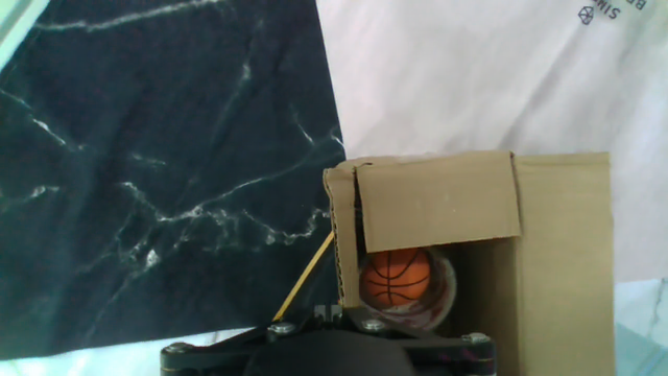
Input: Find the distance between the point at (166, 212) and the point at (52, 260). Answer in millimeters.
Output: about 109 millimeters
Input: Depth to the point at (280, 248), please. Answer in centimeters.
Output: about 44 centimeters
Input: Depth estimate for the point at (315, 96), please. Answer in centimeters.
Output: about 44 centimeters
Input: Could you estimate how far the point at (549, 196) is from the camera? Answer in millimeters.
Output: about 302 millimeters
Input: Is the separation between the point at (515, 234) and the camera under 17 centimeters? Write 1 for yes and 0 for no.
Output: 0
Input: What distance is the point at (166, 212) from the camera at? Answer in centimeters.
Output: about 43 centimeters
